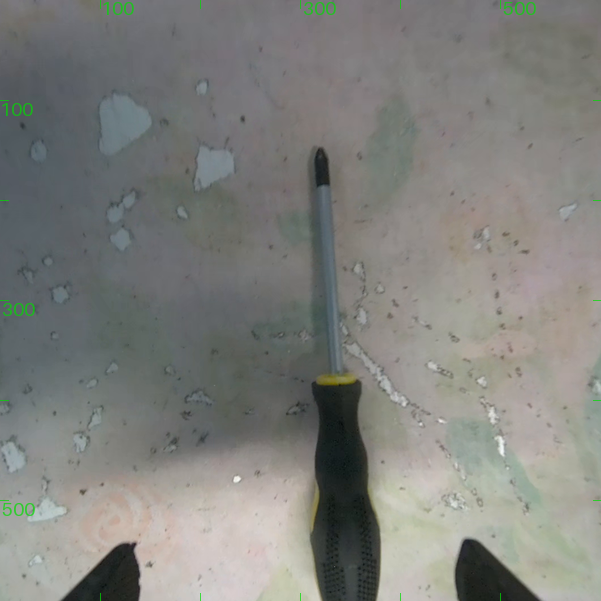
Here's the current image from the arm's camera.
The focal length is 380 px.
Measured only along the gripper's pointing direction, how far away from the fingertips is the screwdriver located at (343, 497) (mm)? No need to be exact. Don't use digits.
twenty-eight millimetres
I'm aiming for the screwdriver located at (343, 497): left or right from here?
right
